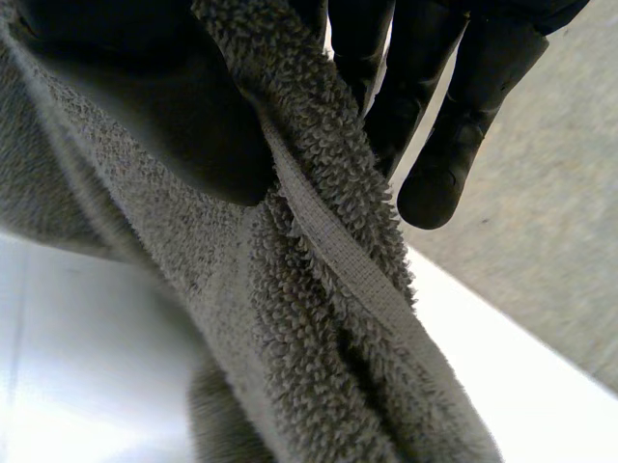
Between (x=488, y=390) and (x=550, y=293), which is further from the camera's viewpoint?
(x=550, y=293)

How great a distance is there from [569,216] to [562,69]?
0.659ft

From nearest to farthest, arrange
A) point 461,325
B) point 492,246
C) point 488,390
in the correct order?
point 488,390 < point 461,325 < point 492,246

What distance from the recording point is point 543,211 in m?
0.510

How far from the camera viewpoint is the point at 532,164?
0.527 metres

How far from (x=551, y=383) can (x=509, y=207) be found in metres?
0.251

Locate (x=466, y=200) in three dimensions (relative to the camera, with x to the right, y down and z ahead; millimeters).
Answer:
(255, -45, 600)

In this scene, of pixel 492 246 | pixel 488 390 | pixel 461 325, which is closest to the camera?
pixel 488 390

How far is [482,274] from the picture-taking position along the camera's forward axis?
56.5 centimetres

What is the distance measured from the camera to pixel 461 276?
0.589m

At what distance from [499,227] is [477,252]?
0.162 ft

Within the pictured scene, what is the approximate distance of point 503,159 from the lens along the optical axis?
1.842ft

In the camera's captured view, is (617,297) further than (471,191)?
No

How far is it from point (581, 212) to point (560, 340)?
164 mm

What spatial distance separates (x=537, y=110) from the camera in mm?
528

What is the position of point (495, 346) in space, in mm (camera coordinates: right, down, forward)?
(207, 129, 411)

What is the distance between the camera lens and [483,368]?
0.351m

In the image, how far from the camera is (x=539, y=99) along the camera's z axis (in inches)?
20.82

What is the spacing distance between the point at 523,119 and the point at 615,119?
0.109m

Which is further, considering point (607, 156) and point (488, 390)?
point (607, 156)

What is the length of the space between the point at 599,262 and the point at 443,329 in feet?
0.741

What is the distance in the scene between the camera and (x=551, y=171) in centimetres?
50.6

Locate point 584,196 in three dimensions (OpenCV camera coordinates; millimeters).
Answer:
(350, -40, 473)
